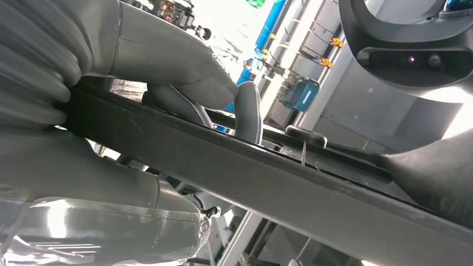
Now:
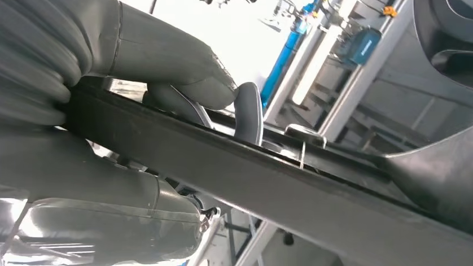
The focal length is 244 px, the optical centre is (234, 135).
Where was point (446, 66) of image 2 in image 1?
[368, 61]
